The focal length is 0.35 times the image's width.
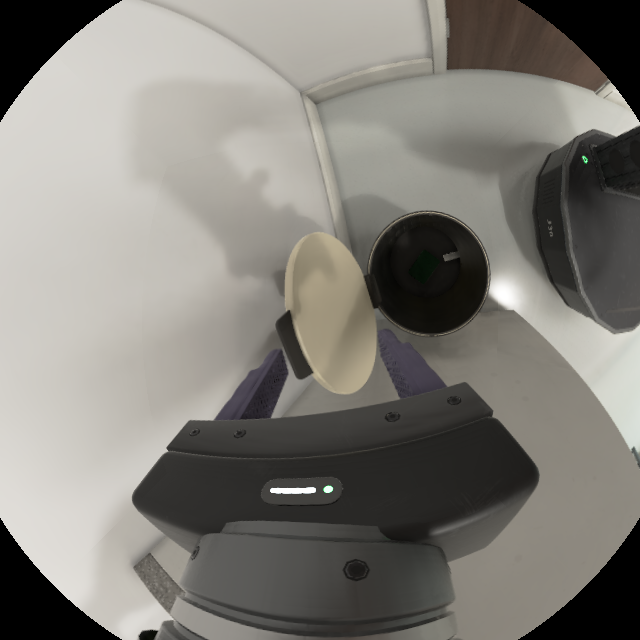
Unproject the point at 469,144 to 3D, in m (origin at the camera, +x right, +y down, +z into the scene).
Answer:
(0.491, -0.576, 0.469)

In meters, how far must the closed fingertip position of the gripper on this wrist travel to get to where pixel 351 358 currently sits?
0.15

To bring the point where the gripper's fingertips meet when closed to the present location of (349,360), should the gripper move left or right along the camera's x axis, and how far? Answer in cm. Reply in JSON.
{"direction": "right", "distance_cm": 3.3}

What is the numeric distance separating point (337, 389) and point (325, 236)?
0.731 feet

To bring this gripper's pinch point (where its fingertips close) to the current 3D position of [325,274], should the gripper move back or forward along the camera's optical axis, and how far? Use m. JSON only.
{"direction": "forward", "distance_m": 0.125}

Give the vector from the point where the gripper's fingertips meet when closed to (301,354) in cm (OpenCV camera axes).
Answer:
(-2.9, 1.0, 5.9)

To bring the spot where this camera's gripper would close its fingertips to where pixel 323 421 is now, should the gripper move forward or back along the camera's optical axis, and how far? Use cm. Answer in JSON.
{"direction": "back", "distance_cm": 11.6}

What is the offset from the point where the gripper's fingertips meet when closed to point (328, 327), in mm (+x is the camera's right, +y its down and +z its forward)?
(1, -18, 107)

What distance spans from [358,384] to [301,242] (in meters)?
0.22

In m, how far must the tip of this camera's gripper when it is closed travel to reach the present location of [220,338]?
0.18

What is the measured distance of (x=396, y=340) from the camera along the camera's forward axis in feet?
0.48

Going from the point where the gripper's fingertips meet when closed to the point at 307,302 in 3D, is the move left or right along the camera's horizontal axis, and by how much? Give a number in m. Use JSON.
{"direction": "left", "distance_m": 0.024}

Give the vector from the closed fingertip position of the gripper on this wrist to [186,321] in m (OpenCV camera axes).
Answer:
(-0.171, -0.025, 0.058)

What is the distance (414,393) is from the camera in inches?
3.43

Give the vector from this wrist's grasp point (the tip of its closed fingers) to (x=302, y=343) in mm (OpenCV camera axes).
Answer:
(-28, -2, 58)

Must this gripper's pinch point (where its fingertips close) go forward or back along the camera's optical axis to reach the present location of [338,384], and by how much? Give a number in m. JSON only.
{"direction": "forward", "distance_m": 0.102}

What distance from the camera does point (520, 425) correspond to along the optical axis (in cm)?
20.5

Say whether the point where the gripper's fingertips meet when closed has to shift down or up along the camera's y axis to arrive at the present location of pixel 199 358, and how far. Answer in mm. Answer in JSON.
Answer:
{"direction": "down", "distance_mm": 21}

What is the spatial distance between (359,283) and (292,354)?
0.23m

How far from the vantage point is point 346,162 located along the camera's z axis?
2.194 ft
